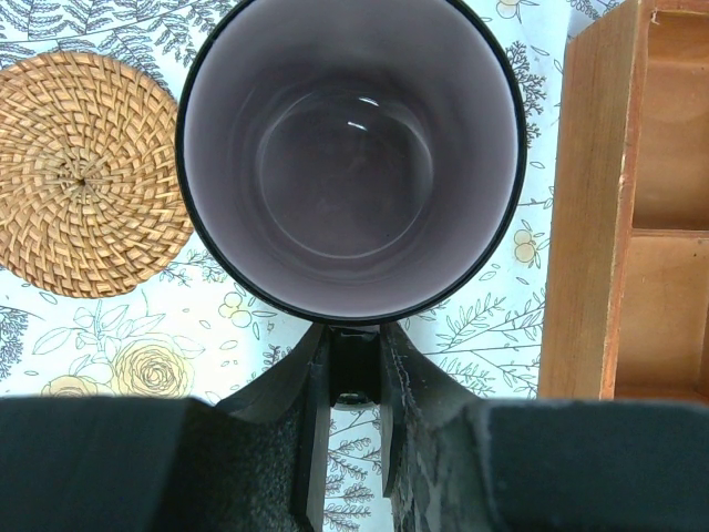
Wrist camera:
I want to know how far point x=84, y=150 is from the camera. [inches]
7.4
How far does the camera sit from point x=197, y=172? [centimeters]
10.8
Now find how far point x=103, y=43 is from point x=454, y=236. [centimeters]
17.8
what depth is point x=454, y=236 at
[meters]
0.128
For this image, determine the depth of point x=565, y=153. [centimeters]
20.4
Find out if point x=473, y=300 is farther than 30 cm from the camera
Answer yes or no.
no
